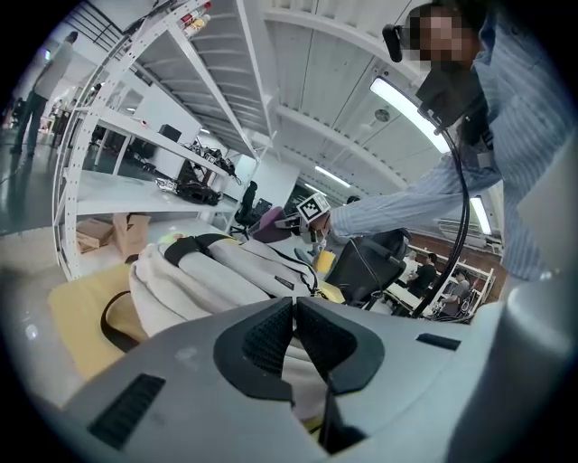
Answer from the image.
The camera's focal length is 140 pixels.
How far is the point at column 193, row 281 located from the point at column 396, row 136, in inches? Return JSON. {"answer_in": 114.6}
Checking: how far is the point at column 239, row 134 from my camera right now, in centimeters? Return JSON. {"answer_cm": 113.6}
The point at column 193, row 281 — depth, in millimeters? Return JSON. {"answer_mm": 124}
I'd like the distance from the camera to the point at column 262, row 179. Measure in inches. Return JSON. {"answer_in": 196.7}
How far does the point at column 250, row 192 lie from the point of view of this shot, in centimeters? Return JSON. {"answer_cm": 242.3}
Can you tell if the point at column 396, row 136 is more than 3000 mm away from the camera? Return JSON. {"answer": false}
